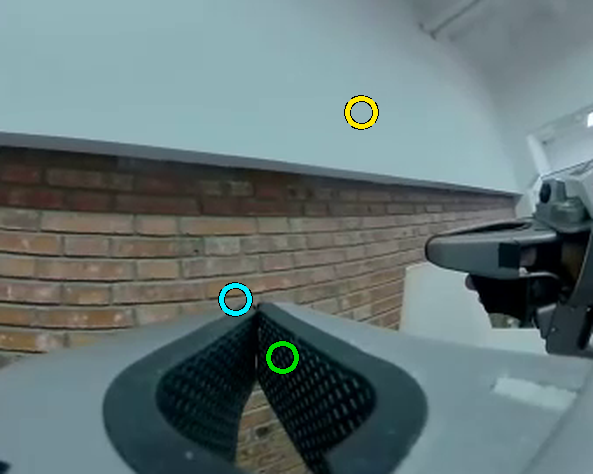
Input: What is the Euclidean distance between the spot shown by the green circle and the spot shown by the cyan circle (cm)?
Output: 71.5
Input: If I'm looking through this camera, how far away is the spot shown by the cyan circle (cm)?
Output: 77.9
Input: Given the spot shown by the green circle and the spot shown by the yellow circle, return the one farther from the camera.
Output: spot shown by the yellow circle
